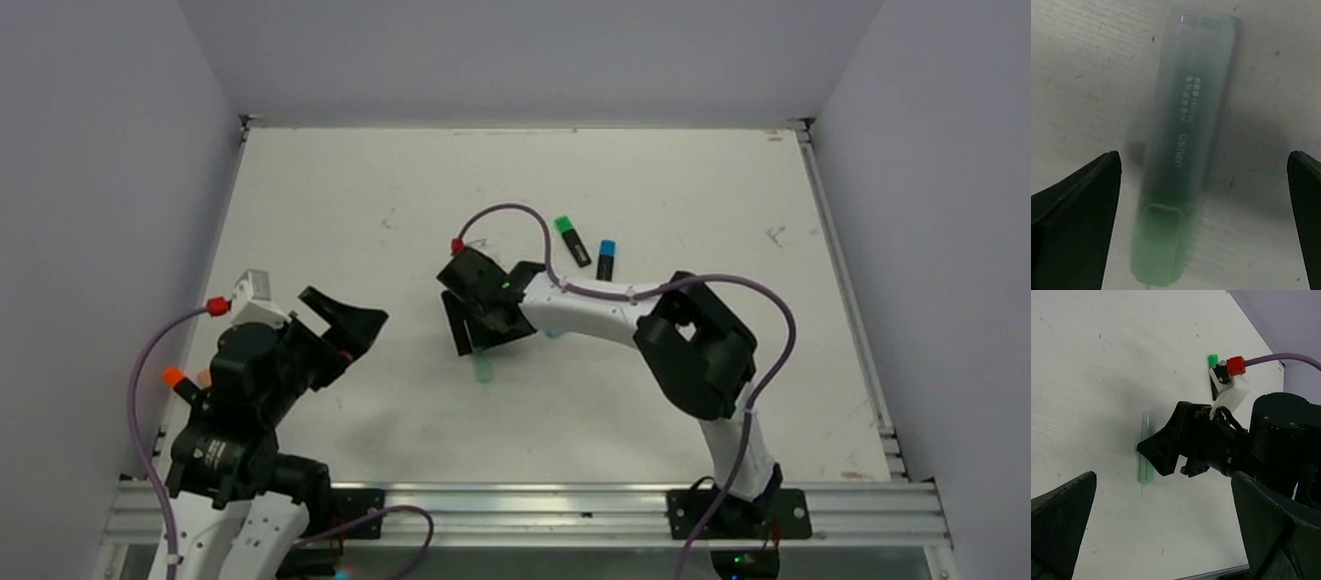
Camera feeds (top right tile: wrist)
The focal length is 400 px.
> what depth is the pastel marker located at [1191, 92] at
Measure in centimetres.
13.7
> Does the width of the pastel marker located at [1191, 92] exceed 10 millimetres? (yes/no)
Yes
